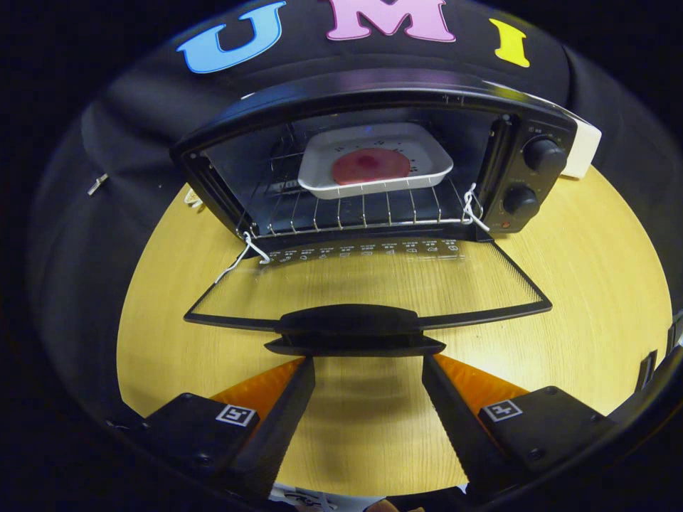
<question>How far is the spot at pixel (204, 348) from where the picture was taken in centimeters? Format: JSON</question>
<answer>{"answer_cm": 23}</answer>
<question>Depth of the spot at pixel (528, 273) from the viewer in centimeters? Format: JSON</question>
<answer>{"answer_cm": 21}</answer>
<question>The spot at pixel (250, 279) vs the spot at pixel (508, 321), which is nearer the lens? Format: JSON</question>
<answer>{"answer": "spot at pixel (508, 321)"}</answer>
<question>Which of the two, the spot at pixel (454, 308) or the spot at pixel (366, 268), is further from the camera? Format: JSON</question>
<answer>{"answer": "spot at pixel (366, 268)"}</answer>
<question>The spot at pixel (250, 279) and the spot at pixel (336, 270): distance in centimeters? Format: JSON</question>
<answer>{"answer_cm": 11}</answer>
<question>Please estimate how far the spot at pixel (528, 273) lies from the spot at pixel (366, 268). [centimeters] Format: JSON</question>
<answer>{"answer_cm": 19}</answer>
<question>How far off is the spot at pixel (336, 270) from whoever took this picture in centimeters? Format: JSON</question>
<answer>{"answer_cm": 26}</answer>
